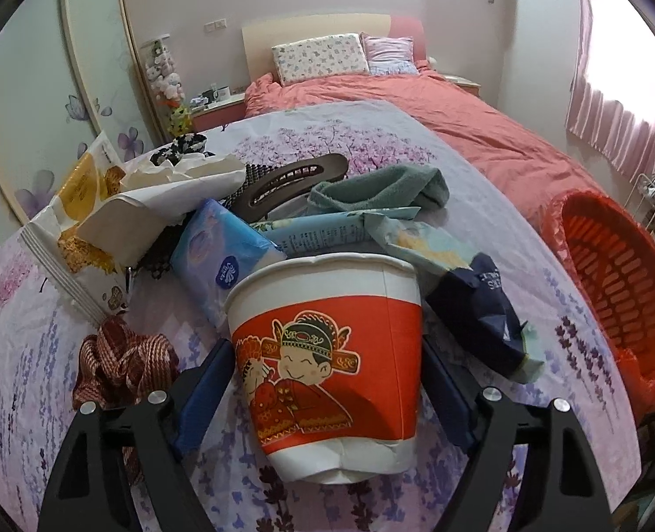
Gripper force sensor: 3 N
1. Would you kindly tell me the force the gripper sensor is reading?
3 N
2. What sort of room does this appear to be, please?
A bedroom
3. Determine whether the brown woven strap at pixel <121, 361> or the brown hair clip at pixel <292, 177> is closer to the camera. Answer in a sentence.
Of the two, the brown woven strap at pixel <121, 361> and the brown hair clip at pixel <292, 177>, the one nearest the camera is the brown woven strap.
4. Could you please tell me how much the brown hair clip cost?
I'm sorry, but the photo doesn't show what it cost.
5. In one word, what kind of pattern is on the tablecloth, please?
Floral
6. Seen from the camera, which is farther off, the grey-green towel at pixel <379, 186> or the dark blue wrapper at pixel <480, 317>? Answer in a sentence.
Between the grey-green towel at pixel <379, 186> and the dark blue wrapper at pixel <480, 317>, the more distant from the lens is the grey-green towel.
